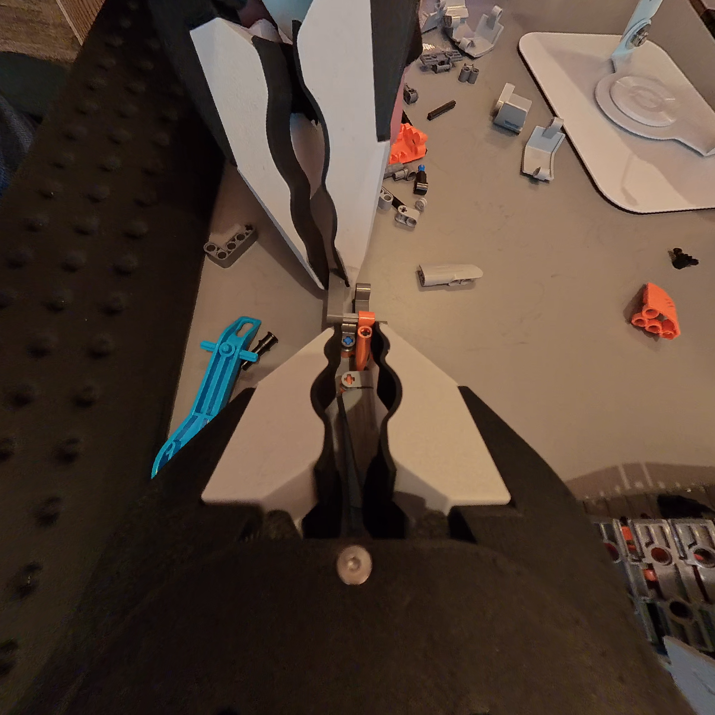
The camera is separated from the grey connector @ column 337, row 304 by 14.9 cm.
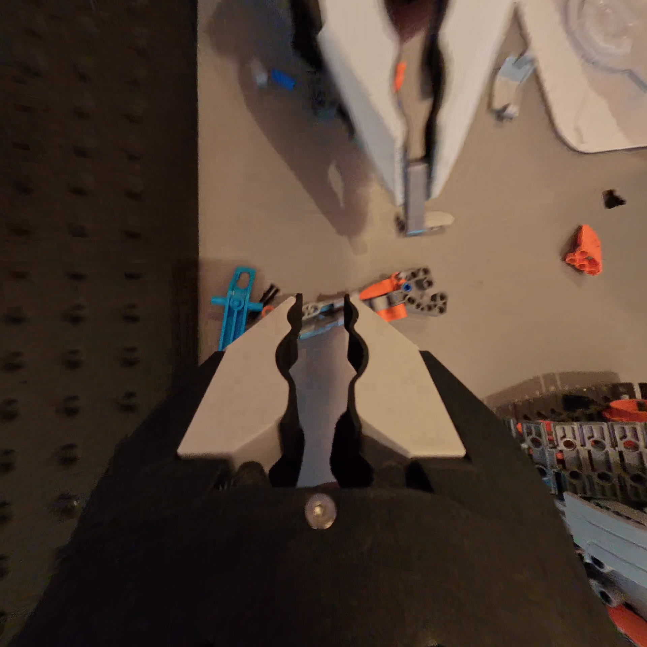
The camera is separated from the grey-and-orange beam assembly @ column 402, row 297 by 17.0 cm.
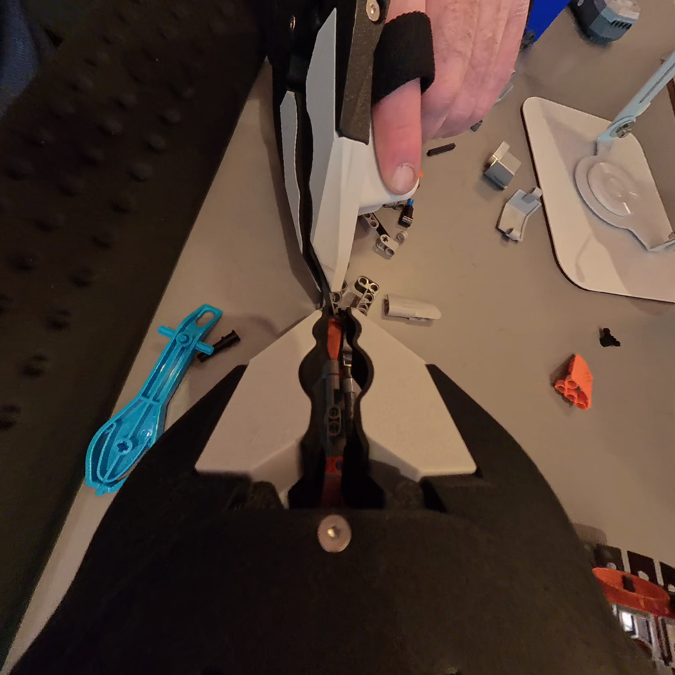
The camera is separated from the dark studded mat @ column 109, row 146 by 15.4 cm.
